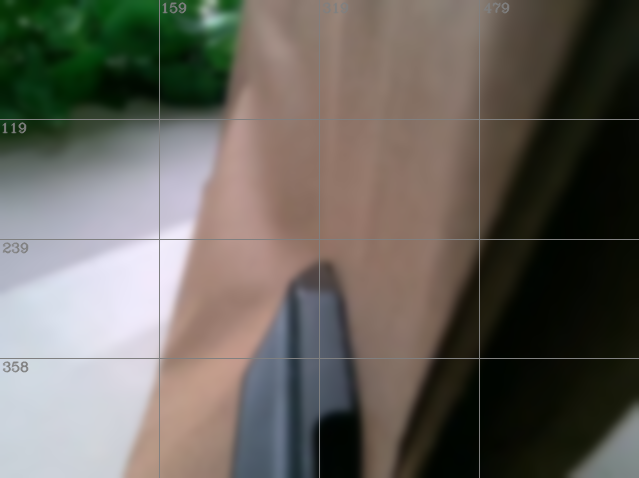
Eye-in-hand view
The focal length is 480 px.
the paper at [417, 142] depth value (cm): 7.3
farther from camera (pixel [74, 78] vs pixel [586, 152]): pixel [74, 78]
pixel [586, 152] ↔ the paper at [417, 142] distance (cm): 2.3
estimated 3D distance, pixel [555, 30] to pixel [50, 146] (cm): 34.1
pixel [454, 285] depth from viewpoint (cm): 6.8
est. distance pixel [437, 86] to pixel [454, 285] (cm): 2.8
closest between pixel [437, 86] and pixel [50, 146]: pixel [437, 86]
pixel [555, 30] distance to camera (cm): 5.4
